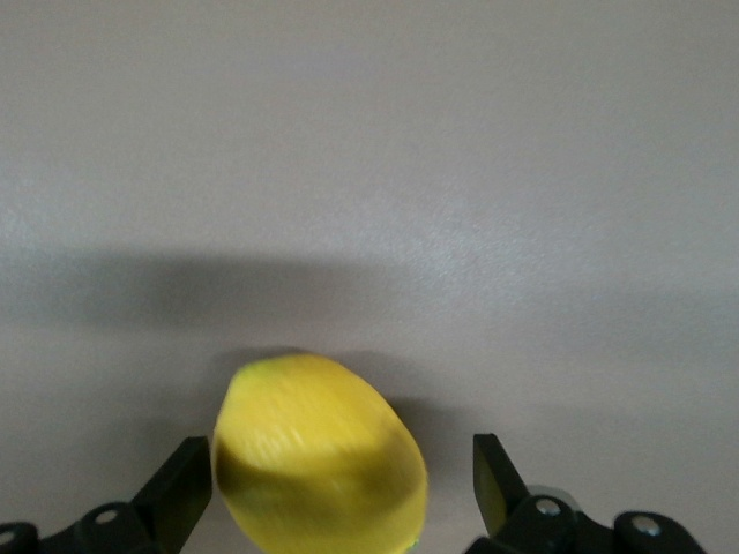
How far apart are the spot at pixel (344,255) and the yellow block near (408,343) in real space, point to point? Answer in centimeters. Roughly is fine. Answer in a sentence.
The camera can't see the yellow block from here.

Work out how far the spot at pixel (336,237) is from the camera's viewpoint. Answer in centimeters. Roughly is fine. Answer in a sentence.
That's 18 cm.

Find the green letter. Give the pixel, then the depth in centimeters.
I can't tell, because I don't see any green letter.

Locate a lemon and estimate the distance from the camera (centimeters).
(318,456), 13 cm

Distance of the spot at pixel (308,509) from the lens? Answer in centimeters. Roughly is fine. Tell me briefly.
Looks like 13 cm.

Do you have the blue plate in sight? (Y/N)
N

